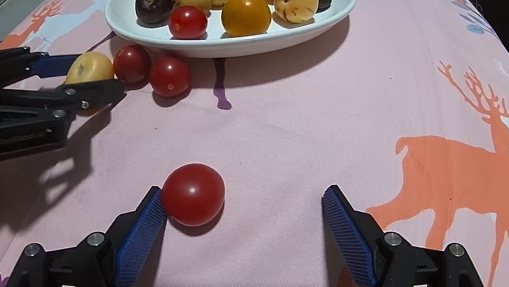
For my lab report, what is the width of the lone red tomato? -> 3.0 centimeters.
Along the viewing direction, how far away is the plate? -> 17.8 centimeters.
